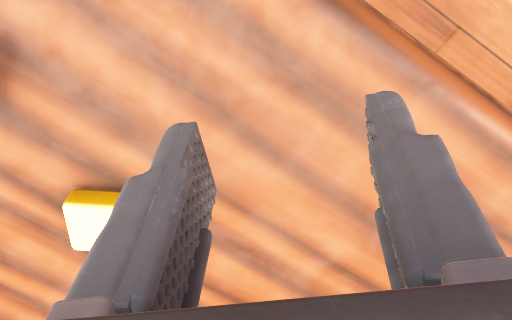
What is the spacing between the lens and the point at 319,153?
0.353 metres

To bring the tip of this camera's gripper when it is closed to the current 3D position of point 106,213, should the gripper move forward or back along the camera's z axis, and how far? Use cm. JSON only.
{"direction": "forward", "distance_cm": 21.1}

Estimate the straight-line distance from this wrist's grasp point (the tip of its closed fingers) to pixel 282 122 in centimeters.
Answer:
18.9

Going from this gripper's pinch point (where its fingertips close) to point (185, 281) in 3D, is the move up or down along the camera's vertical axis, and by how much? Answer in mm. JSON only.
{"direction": "down", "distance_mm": 36}

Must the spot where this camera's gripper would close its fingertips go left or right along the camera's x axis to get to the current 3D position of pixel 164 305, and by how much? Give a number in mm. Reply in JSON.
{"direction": "left", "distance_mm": 30}

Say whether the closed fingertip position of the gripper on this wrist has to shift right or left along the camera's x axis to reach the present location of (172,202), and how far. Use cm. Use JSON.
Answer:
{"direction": "left", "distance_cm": 3.0}

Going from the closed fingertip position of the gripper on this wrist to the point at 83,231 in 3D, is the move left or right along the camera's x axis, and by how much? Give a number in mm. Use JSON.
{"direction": "left", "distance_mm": 148}

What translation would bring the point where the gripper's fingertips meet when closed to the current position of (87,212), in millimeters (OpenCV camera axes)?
(-141, 46, 212)

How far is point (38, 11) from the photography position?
0.308 m

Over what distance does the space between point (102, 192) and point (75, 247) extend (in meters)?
0.053

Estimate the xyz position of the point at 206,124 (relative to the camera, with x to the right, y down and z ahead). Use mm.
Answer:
(-37, -26, 345)

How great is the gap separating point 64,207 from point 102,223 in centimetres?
3.1

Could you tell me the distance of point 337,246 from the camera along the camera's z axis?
1.315 feet

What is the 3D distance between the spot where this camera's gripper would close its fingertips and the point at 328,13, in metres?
0.174

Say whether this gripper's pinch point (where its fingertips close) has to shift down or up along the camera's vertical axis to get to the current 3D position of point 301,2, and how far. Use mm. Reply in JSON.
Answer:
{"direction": "up", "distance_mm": 94}

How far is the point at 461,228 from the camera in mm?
85

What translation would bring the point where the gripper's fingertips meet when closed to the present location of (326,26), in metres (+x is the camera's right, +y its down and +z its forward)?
(0.036, -0.081, 0.148)

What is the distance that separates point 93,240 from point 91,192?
39mm

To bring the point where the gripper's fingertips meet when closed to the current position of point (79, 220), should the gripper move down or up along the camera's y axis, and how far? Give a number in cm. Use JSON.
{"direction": "down", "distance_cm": 5.3}

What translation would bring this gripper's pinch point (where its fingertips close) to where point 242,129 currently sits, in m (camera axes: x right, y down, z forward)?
(-0.020, -0.018, 0.193)
